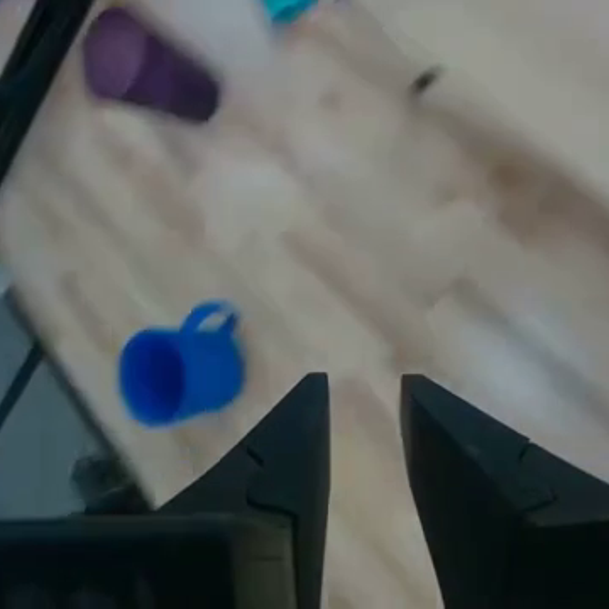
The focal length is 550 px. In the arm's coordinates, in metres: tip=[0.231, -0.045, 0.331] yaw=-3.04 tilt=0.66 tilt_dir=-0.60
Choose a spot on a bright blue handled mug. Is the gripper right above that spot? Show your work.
Bright blue handled mug: at (195, 347)
Where the gripper would land: (576, 350)
Error right in the image ≈ -0.296 m
Error up in the image ≈ -0.002 m
Image right, in the arm's axes = (cos(yaw), sin(yaw)) = (cos(-3.04), sin(-3.04)) = (-0.995, -0.101)
Image up, in the arm's axes = (-sin(yaw), cos(yaw)) = (0.101, -0.995)
Move = error right × image right + error up × image up = -0.296 × (-0.995, -0.101) + (-0.002) × (0.101, -0.995) = (0.294, 0.032) m
New position = tip + move = (0.231, -0.045) + (0.294, 0.032) = (0.525, -0.013) m
Length of the move = √(0.294² + 0.032²) = 0.296 m
Lined up (within 0.02 m)? 0.296 ≥ 0.02, so no
